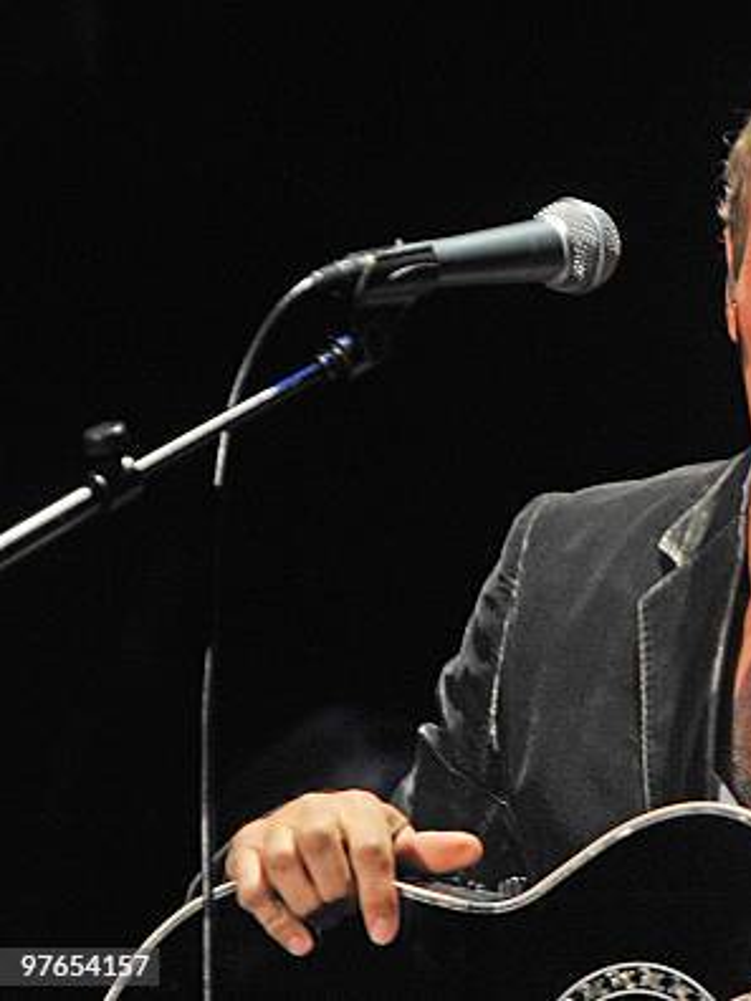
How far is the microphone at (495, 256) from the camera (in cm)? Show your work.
Edge pixels: (315, 272), (621, 256)
True span parallel to the image plane ≈ 31.9 cm
Apparent span = √((621 - 315)² + (272 - 256)²) = 306 px
Focal length ≈ 4640 px
Distance = focal length · true span / apparent span = 4640 · 31.9 / 306 = 483.7 cm
